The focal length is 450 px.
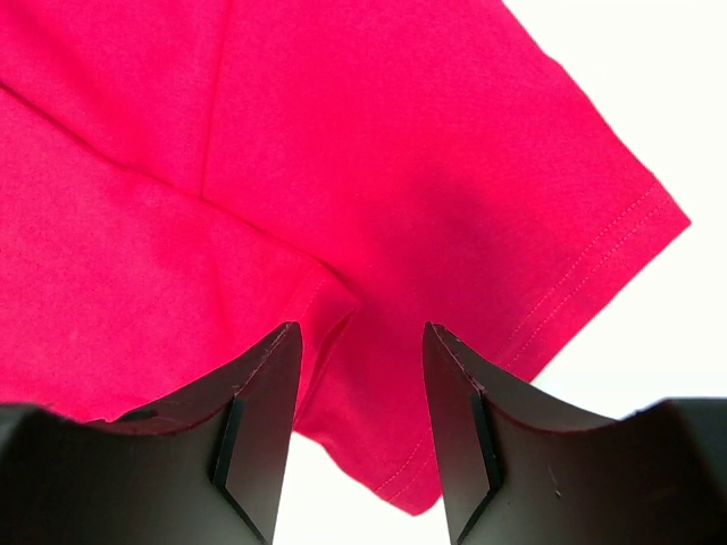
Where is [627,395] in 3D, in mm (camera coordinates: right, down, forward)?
(119, 56, 197)

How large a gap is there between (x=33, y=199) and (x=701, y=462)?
0.198 meters

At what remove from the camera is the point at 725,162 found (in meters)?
0.167

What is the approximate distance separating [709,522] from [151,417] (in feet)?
0.233

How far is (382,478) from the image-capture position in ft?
0.653

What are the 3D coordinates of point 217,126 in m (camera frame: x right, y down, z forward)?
(-0.050, -0.050, 0.156)

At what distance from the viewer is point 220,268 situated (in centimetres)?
17.5

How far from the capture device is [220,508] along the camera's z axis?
0.071 m

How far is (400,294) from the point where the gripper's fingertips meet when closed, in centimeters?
3.6

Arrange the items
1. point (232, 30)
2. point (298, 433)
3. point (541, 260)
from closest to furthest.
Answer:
point (232, 30) → point (541, 260) → point (298, 433)

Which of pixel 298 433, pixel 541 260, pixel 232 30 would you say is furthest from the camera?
pixel 298 433

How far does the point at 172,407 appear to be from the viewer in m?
0.079

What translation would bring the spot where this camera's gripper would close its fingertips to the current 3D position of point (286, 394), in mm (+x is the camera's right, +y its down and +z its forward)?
(-21, 14, -23)

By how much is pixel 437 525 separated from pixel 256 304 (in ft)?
0.464

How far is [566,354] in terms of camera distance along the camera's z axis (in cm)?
19.0

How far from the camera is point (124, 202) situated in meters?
0.162

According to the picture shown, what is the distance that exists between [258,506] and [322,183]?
10.8 cm

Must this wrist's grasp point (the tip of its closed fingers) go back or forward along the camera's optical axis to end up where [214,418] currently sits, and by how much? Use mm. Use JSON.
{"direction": "back", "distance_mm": 78}

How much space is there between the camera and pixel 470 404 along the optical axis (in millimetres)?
81

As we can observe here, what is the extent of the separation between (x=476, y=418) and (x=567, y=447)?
0.115 ft

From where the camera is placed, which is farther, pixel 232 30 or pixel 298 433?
pixel 298 433

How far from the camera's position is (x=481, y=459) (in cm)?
7.4

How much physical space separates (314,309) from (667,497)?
151 mm

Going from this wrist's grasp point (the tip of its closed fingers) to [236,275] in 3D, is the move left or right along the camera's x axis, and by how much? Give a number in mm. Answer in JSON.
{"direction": "left", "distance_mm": 48}

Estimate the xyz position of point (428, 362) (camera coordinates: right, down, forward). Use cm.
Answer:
(2.1, 2.8, 13.6)

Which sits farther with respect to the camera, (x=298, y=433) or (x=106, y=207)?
(x=298, y=433)

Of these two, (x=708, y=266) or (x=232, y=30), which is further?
(x=708, y=266)
